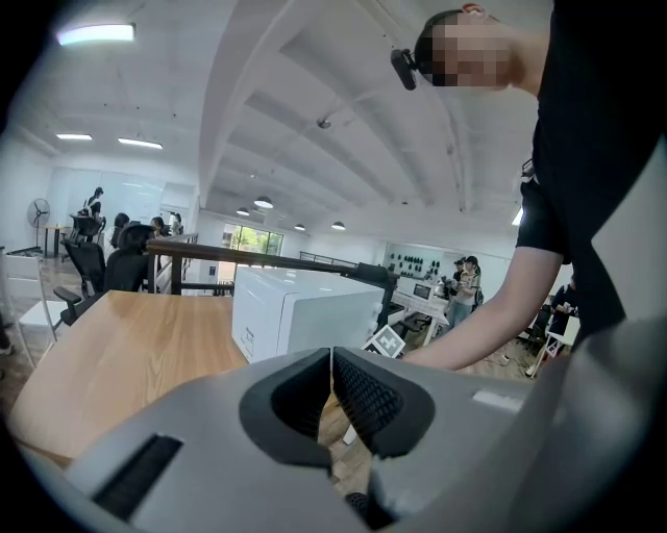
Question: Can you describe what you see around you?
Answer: You are in a bright, open workspace with a white ceiling, hanging lights and several people in the background. In front of your gripper there is a wooden tabletop and a white boxy object, with black office chairs to the left. A person in a dark short-sleeved top stands close by on the right, reaching an arm towards the middle.

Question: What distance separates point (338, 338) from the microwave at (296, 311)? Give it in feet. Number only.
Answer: 0.7

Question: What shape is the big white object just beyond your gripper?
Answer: Box-shaped, with flat sides

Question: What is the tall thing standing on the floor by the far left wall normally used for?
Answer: It is a fan, used for moving air to cool people or a room.

